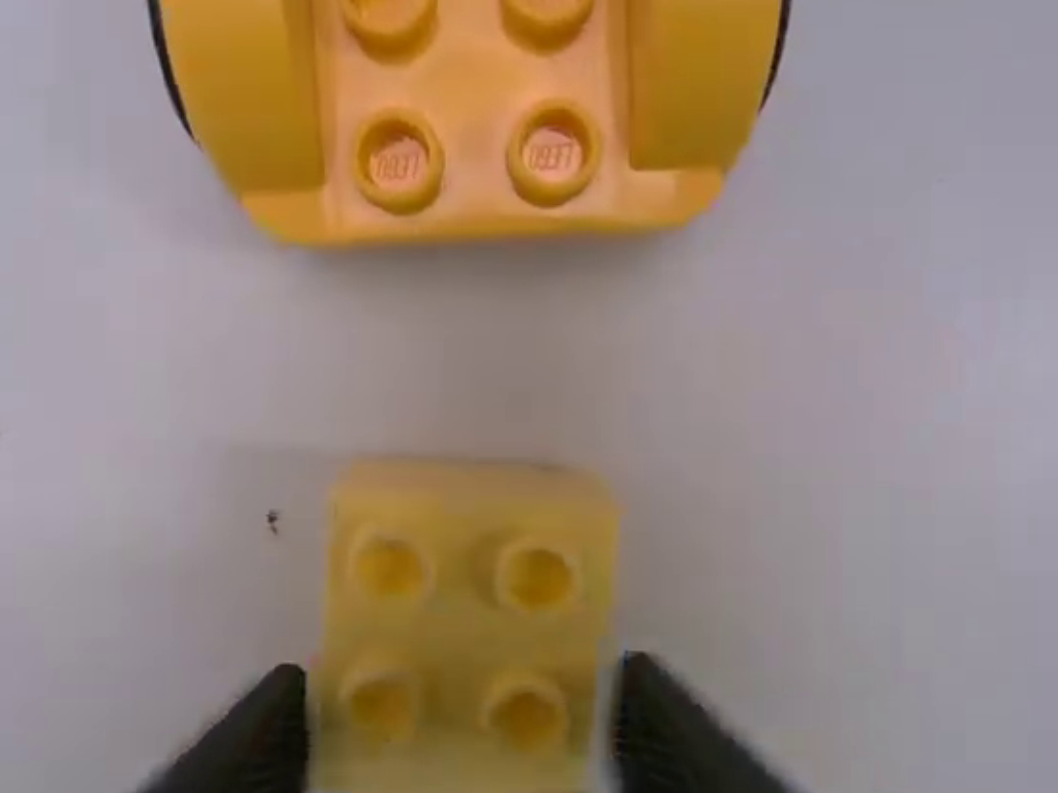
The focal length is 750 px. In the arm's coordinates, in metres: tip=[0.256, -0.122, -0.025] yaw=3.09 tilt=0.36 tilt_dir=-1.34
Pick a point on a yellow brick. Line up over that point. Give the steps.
Yellow brick: at (473, 634)
Going straight down, the gripper lands at: (463, 701)
Gap right in the picture: about 0.001 m
Gap up in the picture: about 0.012 m
Picture right, in the arm's axes = (cos(yaw), sin(yaw)) = (cos(3.09), sin(3.09)) = (-0.999, 0.052)
Picture up, in the arm's axes = (-sin(yaw), cos(yaw)) = (-0.052, -0.999)
Move = gap right * picture right + gap up * picture up = 0.001 * (-0.999, 0.052) + 0.012 * (-0.052, -0.999) = (-0.002, -0.012) m
Goal = tip + move = (0.256, -0.122) + (-0.002, -0.012) = (0.254, -0.134) m
Length of the move = sqrt((-0.002)^2 + (-0.012)^2) = 0.012 m
Lined up to begin with (within 0.02 m)? 0.012 < 0.02, so yes
